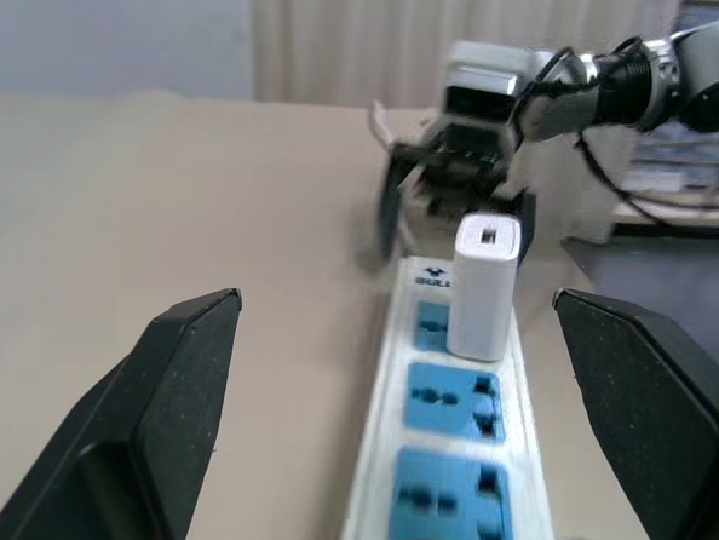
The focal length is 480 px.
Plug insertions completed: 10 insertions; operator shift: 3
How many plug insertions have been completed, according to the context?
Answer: According to the context, 10 insertions have been completed.
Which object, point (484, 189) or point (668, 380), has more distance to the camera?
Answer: Point (484, 189), I'd say.
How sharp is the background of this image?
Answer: Somewhat blurry
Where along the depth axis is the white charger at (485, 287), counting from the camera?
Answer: The depth is 18.9 centimetres.
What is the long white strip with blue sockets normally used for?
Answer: It is normally used to supply electrical power to several devices from one outlet.
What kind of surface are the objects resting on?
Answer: A plain beige tabletop
